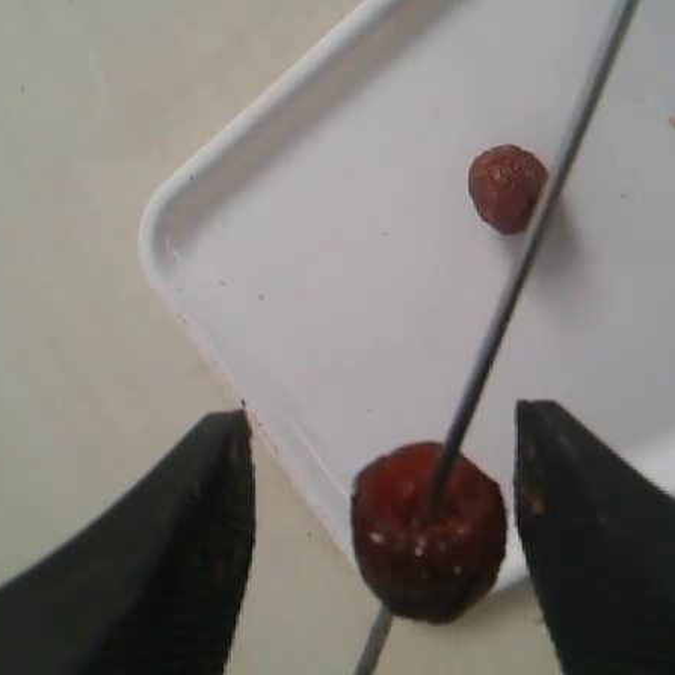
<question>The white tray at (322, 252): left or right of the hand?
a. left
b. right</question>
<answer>a</answer>
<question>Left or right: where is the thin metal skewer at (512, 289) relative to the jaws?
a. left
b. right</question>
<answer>b</answer>
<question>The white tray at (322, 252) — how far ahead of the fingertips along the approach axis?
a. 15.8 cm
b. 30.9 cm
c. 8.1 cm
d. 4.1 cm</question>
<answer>a</answer>
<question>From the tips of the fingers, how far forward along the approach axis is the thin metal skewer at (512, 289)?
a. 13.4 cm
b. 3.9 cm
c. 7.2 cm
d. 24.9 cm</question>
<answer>a</answer>
